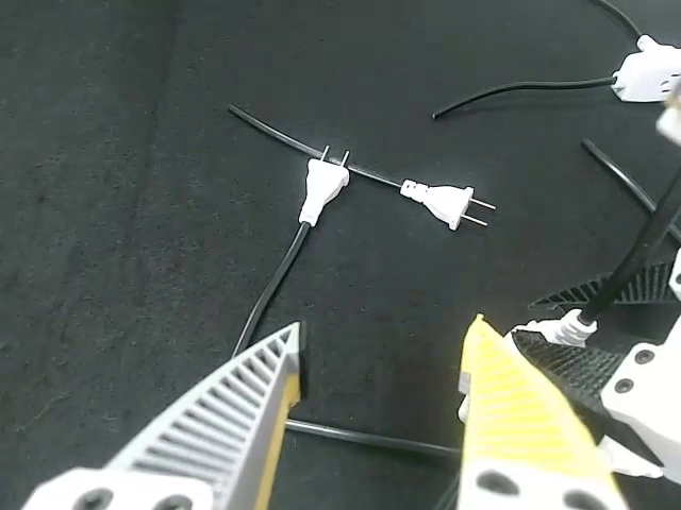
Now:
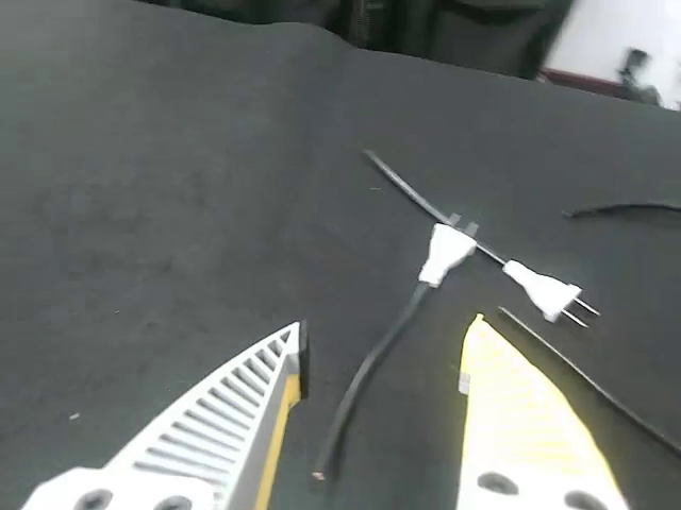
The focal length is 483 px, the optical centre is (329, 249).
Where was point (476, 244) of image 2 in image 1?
[348, 170]
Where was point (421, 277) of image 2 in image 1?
[301, 218]
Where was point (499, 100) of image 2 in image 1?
[350, 17]
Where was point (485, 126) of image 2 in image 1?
[341, 47]
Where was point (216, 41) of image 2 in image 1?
[30, 21]
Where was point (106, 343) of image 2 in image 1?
out of view
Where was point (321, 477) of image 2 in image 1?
hidden
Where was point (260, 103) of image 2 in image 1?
[90, 76]
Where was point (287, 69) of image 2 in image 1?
[116, 32]
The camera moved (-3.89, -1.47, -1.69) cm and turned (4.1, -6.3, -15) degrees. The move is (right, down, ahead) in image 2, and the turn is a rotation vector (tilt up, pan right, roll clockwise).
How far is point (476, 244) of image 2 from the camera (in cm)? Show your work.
In image 1: (348, 170)
Lens distortion: small
Without the rotation = (348, 170) rotated by (-4.1, 6.3, 15) degrees = (416, 219)
Parallax in x = 416 - 476 = -60 px
Pixels from centre = 416 - 329 = 87 px
Depth = (focal length · move right - pixels from centre · move ahead) / parallax = (483 · (-3.89) - 87 · (-1.69)) / (-60) = (-1878.87 - (-147.03)) / (-60) = -1731.84 / (-60) = 28.9 cm
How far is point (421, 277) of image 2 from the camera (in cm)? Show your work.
In image 1: (301, 218)
Lens distortion: small
Without the rotation = (301, 218) rotated by (-4.1, 6.3, 15) degrees = (358, 253)
Parallax in x = 358 - 421 = -63 px
Pixels from centre = 358 - 329 = 29 px
Depth = (focal length · move right - pixels from centre · move ahead) / parallax = (483 · (-3.89) - 29 · (-1.69)) / (-63) = (-1878.87 - (-49.01)) / (-63) = -1829.86 / (-63) = 29.0 cm
